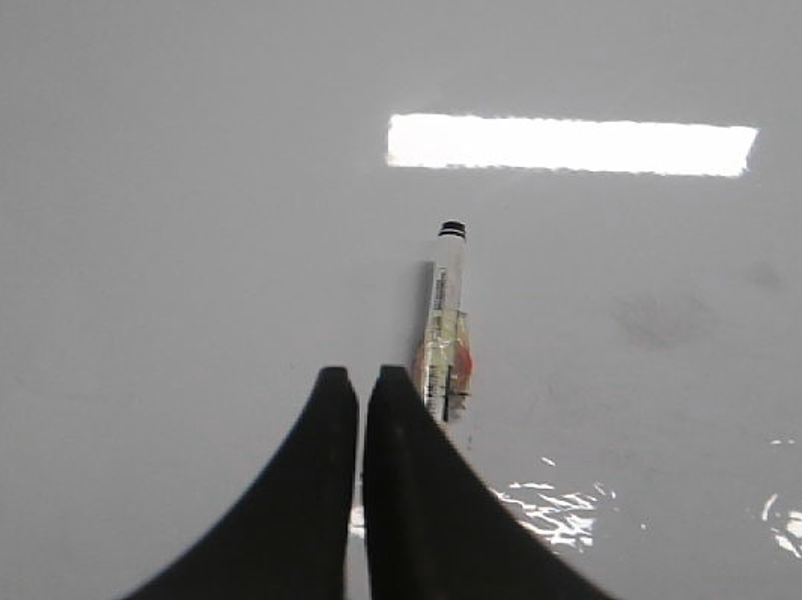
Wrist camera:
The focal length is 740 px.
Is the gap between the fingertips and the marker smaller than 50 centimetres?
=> Yes
